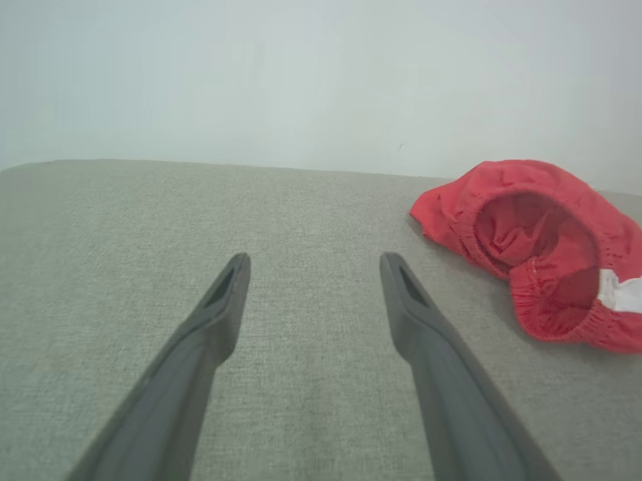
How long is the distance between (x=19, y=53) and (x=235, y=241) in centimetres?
54.1

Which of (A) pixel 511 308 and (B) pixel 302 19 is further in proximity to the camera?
(B) pixel 302 19

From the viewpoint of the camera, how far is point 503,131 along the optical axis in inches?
25.43

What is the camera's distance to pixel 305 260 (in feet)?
0.861

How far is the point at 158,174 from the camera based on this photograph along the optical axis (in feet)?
1.256

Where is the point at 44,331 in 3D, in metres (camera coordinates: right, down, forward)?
(-0.171, 0.056, 0.187)

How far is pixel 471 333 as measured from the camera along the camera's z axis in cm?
22.5

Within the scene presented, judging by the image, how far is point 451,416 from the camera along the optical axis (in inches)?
2.48

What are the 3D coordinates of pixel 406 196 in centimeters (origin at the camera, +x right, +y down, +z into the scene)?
(10.4, -5.4, 39.6)

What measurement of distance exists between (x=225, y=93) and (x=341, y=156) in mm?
236

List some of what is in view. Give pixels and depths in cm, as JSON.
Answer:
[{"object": "garment", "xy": [551, 254], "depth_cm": 22.3}]

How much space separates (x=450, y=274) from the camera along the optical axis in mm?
271

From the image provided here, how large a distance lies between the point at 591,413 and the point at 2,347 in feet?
1.177

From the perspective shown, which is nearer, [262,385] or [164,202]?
[262,385]

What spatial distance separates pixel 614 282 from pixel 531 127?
55.8 cm

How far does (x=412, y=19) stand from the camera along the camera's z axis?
52.9 centimetres

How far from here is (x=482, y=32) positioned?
551mm

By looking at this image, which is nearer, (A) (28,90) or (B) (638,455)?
(B) (638,455)
